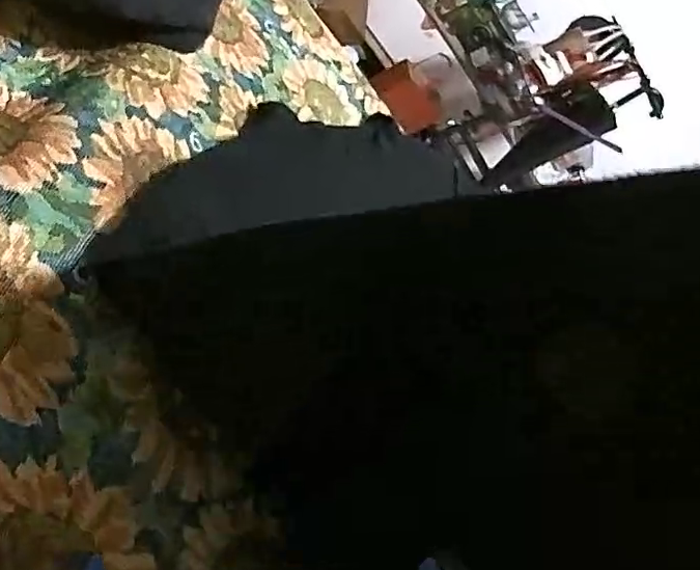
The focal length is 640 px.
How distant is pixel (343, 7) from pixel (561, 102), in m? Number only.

0.719

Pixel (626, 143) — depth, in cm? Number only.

241.2

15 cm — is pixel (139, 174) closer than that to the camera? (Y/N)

N.

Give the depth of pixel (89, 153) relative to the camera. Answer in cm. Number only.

21.9

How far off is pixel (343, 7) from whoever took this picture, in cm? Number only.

189.7

